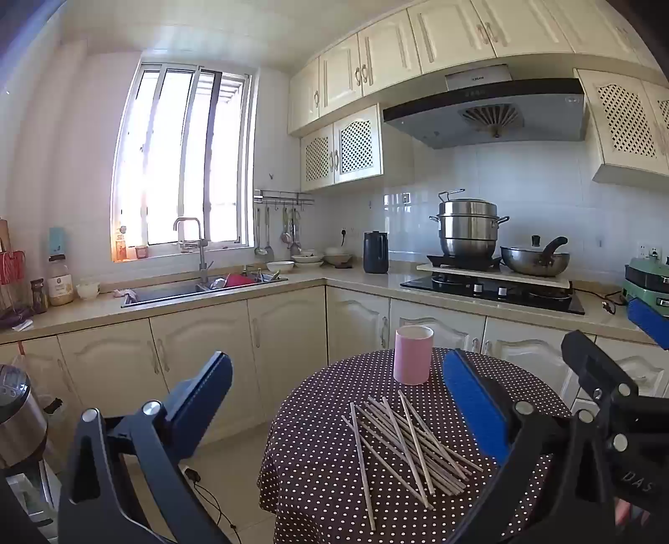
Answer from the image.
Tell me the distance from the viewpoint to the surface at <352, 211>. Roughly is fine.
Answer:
193 centimeters
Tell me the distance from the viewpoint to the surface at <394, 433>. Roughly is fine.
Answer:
36 centimeters
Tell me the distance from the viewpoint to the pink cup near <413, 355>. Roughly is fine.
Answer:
49 centimeters
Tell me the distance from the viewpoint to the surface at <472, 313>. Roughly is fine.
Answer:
78 centimeters
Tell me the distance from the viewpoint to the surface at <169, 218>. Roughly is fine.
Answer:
133 centimeters
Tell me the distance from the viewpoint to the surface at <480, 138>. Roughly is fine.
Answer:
107 centimeters
